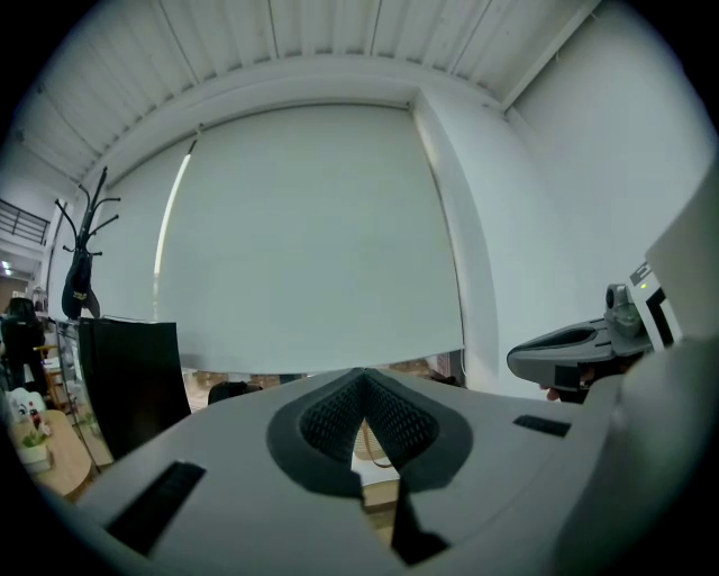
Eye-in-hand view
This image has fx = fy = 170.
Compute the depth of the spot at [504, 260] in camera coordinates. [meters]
approximately 0.610m

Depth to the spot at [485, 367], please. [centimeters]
approximately 64.0cm

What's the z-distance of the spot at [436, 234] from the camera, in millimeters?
approximately 829mm

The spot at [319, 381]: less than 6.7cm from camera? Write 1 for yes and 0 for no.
0

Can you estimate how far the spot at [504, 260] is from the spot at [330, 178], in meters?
approximately 0.926m

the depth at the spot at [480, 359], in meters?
approximately 0.677m

